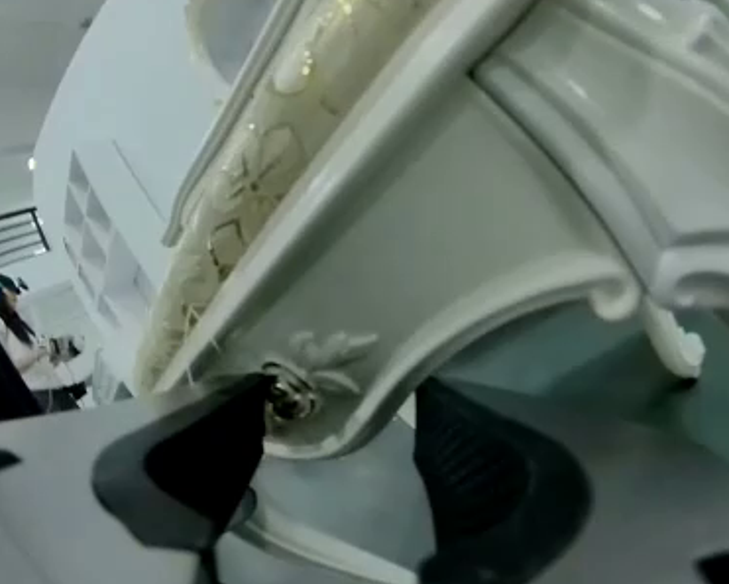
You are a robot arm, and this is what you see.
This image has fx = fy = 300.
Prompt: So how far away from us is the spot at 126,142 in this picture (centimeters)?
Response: Approximately 117.3 centimetres

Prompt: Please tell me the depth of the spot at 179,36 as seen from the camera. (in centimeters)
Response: Approximately 78.9 centimetres

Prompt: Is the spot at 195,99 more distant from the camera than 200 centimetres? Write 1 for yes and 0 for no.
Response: 0

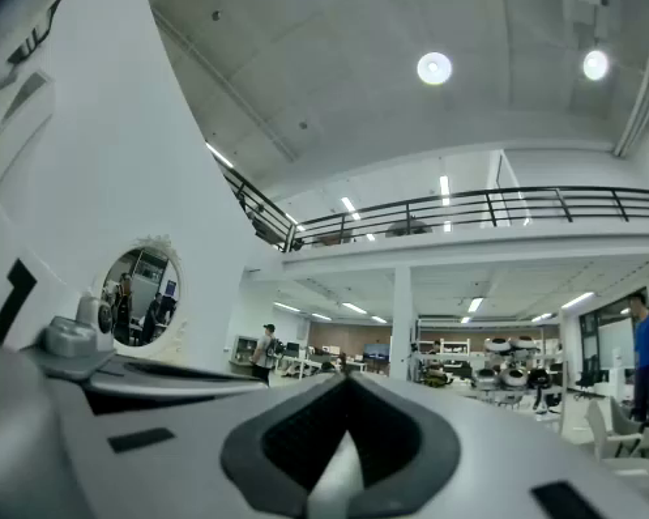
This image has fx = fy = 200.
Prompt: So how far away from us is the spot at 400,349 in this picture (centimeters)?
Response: Approximately 223.9 centimetres

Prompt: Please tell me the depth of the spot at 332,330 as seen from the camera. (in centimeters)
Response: Approximately 703.7 centimetres

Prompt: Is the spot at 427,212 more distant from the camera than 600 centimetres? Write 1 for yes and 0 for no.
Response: 0

